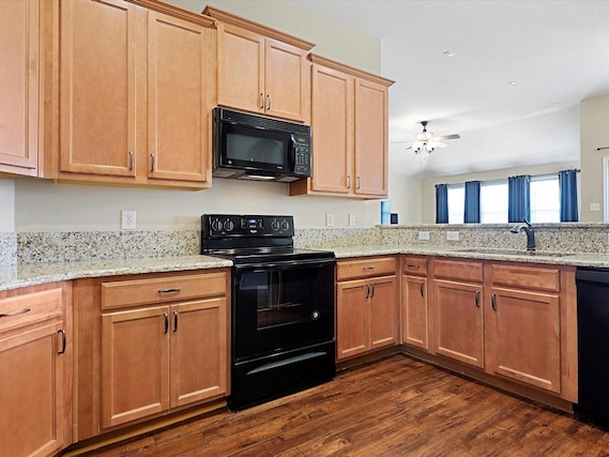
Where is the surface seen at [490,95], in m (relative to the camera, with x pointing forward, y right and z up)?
(5.35, 2.76, 1.96)

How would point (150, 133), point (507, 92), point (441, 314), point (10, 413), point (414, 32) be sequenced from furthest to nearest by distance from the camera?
point (507, 92) > point (414, 32) > point (441, 314) > point (150, 133) > point (10, 413)

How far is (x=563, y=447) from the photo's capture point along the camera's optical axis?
1804 millimetres

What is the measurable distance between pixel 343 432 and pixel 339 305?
92 cm

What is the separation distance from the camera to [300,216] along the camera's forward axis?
3.22 metres

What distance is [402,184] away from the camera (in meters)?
9.99

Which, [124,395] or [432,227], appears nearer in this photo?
[124,395]

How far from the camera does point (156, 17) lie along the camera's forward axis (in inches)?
90.1

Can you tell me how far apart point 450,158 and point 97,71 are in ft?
26.9

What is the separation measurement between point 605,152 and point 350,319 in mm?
5035

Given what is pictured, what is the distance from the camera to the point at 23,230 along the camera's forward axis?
2.16 meters

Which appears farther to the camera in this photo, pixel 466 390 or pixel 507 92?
pixel 507 92

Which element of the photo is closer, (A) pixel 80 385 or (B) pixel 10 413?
(B) pixel 10 413

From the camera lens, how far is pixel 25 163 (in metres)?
1.87

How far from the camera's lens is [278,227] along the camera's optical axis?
2977mm

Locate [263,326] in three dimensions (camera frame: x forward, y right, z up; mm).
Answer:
(2337, -254, -622)

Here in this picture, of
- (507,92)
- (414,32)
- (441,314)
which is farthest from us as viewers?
(507,92)

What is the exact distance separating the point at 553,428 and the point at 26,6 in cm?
352

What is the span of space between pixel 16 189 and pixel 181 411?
5.16 feet

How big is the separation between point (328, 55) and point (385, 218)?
497 cm

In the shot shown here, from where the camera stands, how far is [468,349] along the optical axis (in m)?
2.62

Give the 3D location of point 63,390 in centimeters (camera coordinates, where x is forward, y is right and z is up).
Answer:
(177, -112, -76)

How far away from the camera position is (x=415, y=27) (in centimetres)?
337
